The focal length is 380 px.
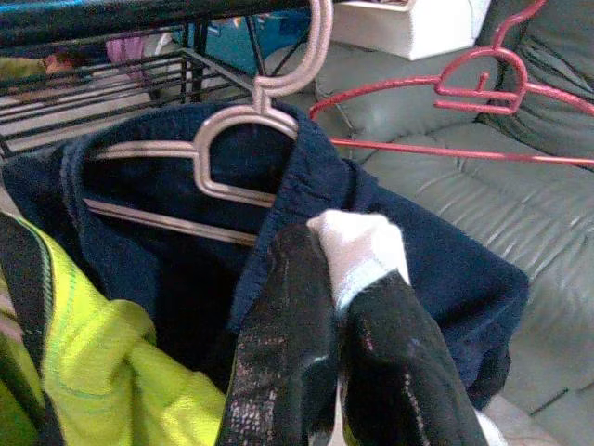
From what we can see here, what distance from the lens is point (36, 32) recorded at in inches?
4.56

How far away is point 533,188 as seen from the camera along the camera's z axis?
0.716m

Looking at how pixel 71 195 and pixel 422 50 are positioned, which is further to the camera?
pixel 422 50

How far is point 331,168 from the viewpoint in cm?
20.5

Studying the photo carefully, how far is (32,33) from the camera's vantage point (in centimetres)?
11.6

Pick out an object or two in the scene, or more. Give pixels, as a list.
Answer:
- pale plastic hanger (231, 157)

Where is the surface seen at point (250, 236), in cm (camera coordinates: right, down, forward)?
(-3.2, 0.8, 24.2)

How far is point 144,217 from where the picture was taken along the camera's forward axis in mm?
246

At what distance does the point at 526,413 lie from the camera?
0.762 m

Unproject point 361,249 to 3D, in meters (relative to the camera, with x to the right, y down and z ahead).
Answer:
(0.012, 0.005, 0.072)

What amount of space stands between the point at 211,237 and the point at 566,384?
0.660 m

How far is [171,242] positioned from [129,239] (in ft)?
0.089

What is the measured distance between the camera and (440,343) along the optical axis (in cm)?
6.2

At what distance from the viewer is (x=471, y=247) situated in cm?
20.1

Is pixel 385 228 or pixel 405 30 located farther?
pixel 405 30

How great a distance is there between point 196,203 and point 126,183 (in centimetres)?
4.6

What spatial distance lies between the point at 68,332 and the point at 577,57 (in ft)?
3.460
